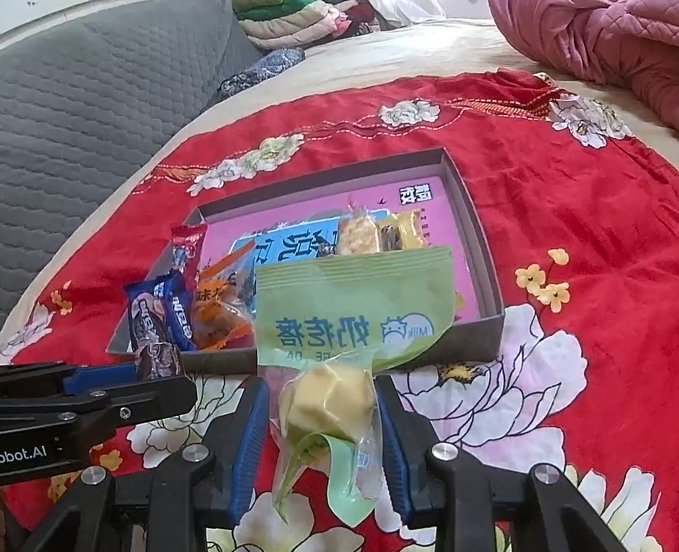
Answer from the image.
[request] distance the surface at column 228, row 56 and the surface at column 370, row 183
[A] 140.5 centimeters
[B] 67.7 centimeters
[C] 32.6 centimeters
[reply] A
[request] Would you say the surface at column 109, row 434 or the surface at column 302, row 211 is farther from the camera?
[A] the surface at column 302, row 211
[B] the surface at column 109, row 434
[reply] A
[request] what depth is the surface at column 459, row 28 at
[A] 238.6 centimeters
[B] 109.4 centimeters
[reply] B
